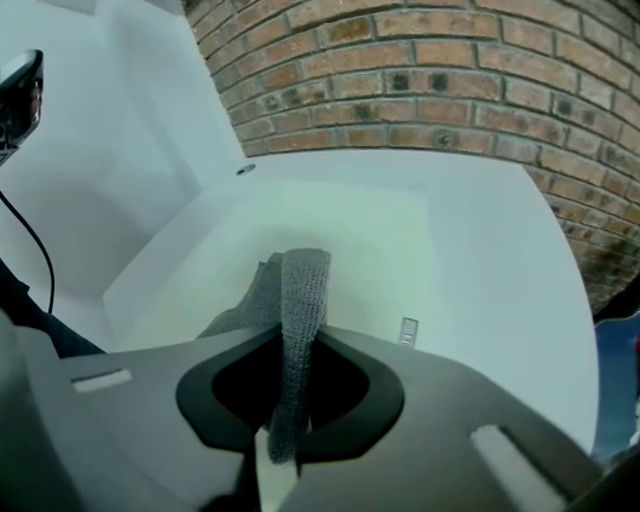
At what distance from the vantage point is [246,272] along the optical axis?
23.9cm

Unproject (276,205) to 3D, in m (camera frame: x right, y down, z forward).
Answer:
(-0.082, -0.096, 0.329)

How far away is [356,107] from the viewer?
33.5 centimetres

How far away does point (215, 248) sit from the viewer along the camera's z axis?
28.3cm

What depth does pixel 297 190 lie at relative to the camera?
34.7 cm

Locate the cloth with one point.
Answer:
[304, 283]

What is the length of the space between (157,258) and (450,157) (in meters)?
0.671

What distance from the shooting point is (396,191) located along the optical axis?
0.946ft

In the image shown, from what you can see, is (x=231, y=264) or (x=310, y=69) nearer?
(x=231, y=264)

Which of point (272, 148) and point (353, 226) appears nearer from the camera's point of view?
point (353, 226)

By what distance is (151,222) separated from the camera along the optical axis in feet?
1.195

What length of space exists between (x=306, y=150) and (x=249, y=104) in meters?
0.223

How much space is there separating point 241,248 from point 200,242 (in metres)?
0.109

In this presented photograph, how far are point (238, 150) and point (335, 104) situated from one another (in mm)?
383

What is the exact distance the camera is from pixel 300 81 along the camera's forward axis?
31.8 cm

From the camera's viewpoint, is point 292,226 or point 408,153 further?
point 408,153

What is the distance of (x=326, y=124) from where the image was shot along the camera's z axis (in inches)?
15.40

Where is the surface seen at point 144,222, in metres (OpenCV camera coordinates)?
(-0.458, -0.078, 0.346)
